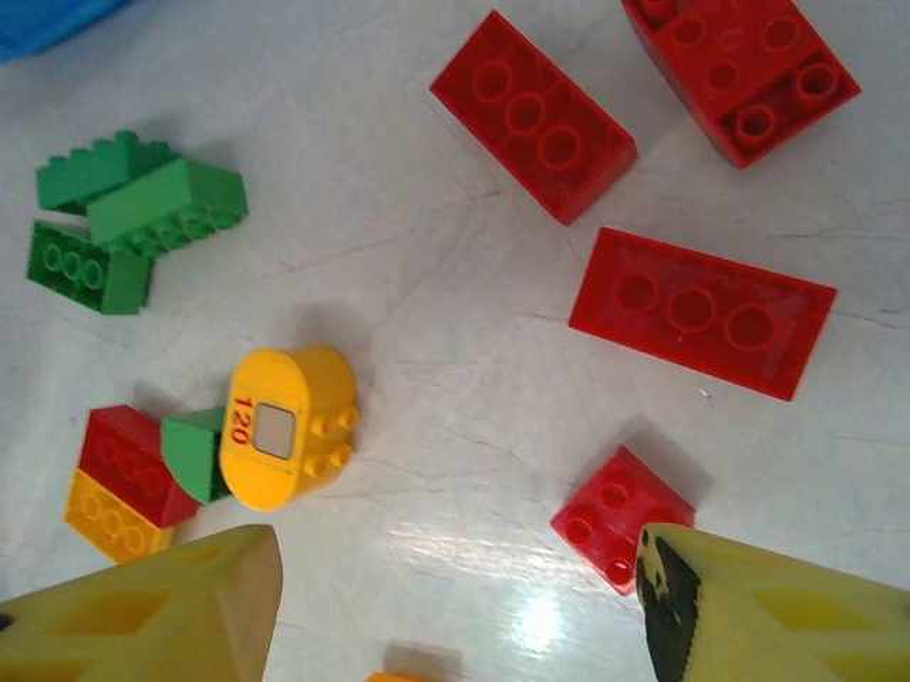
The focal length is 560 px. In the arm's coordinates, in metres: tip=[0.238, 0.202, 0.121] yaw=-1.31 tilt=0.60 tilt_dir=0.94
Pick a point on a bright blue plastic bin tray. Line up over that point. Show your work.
Bright blue plastic bin tray: at (33, 24)
Going straight down, the gripper lands at: (582, 442)
Gap right in the image ≈ -0.244 m
Gap up in the image ≈ 0.185 m
Image right, in the arm's axes = (cos(yaw), sin(yaw)) = (cos(-1.31), sin(-1.31)) = (0.258, -0.966)
Image up, in the arm's axes = (-sin(yaw), cos(yaw)) = (0.966, 0.258)
Move = gap right × image right + gap up × image up = -0.244 × (0.258, -0.966) + 0.185 × (0.966, 0.258) = (0.116, 0.283) m
New position = tip + move = (0.238, 0.202) + (0.116, 0.283) = (0.354, 0.485) m
Distance to move = √(0.116² + 0.283²) = 0.306 m
Lined up to begin with (within 0.02 m)? 0.306 ≥ 0.02, so no
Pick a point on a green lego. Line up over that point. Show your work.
Green lego: at (103, 280)
Going straight down, the gripper lands at: (582, 442)
Gap right in the image ≈ -0.219 m
Gap up in the image ≈ 0.066 m
Image right, in the arm's axes = (cos(yaw), sin(yaw)) = (cos(-1.31), sin(-1.31)) = (0.258, -0.966)
Image up, in the arm's axes = (-sin(yaw), cos(yaw)) = (0.966, 0.258)
Move = gap right × image right + gap up × image up = -0.219 × (0.258, -0.966) + 0.066 × (0.966, 0.258) = (0.007, 0.229) m
New position = tip + move = (0.238, 0.202) + (0.007, 0.229) = (0.245, 0.431) m
Distance to move = √(0.007² + 0.229²) = 0.229 m
Lined up to begin with (within 0.02 m)? 0.229 ≥ 0.02, so no
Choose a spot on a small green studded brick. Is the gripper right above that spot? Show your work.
Small green studded brick: at (77, 178)
Going straight down, the gripper lands at: (582, 442)
Gap right in the image ≈ -0.218 m
Gap up in the image ≈ 0.111 m
Image right, in the arm's axes = (cos(yaw), sin(yaw)) = (cos(-1.31), sin(-1.31)) = (0.258, -0.966)
Image up, in the arm's axes = (-sin(yaw), cos(yaw)) = (0.966, 0.258)
Move = gap right × image right + gap up × image up = -0.218 × (0.258, -0.966) + 0.111 × (0.966, 0.258) = (0.051, 0.239) m
New position = tip + move = (0.238, 0.202) + (0.051, 0.239) = (0.289, 0.441) m
Distance to move = √(0.051² + 0.239²) = 0.244 m
Lined up (within 0.02 m)? 0.244 ≥ 0.02, so no
